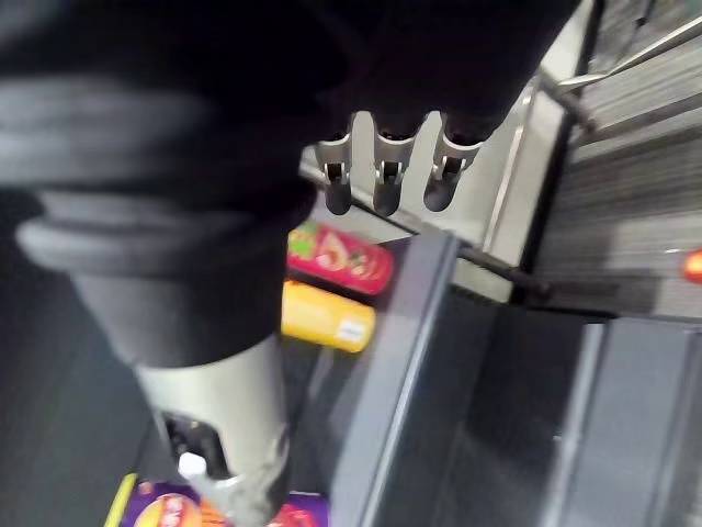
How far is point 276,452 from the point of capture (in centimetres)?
10.5

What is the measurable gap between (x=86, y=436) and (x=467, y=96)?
1.931ft

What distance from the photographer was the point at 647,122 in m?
0.855

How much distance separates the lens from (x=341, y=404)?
0.484m

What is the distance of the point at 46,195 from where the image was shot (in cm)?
4.8

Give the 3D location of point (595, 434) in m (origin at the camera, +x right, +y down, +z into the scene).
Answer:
(0.397, 0.249, 0.517)

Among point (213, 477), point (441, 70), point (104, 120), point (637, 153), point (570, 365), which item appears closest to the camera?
point (104, 120)

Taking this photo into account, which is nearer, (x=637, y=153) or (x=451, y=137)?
(x=451, y=137)

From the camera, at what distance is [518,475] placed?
1.954 ft

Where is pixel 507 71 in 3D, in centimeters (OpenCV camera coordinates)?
(3.3, -4.1, 6.6)

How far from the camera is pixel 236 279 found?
6.5cm

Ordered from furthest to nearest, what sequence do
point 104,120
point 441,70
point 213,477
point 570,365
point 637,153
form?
point 637,153 > point 570,365 > point 213,477 > point 441,70 > point 104,120

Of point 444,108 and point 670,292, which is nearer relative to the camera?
point 444,108

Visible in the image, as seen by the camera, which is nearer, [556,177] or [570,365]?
[570,365]

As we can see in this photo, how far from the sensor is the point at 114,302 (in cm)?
6.3

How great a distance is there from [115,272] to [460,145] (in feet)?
0.373

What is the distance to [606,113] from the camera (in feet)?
3.187

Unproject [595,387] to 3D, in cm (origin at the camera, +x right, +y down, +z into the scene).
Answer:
(41.8, 18.4, 54.6)

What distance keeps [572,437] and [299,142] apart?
27.30 inches

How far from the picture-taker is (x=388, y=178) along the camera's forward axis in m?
0.157

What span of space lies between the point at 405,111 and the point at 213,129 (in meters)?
0.045

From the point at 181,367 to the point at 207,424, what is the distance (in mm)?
20

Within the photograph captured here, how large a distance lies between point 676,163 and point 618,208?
0.146 m
